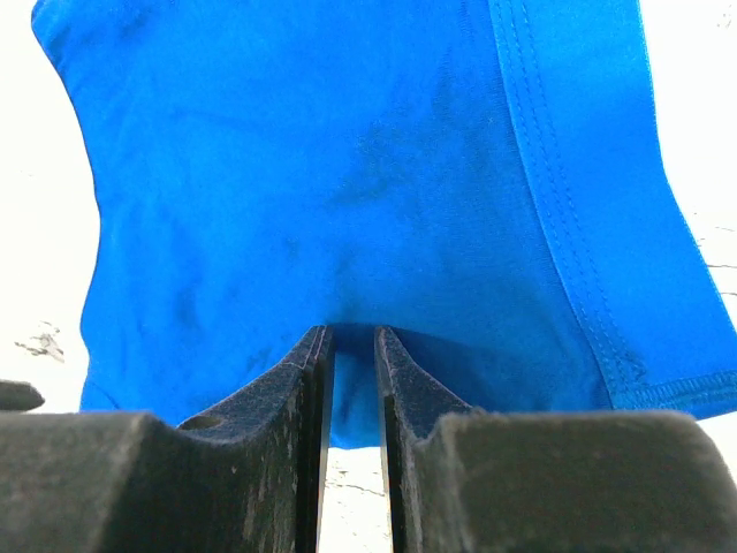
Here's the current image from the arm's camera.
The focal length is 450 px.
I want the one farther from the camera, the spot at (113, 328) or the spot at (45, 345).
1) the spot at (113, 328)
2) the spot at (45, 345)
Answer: 2
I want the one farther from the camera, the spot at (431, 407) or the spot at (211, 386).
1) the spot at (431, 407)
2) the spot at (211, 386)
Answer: 2
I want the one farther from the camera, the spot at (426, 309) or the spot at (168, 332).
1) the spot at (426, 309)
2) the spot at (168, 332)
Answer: 2
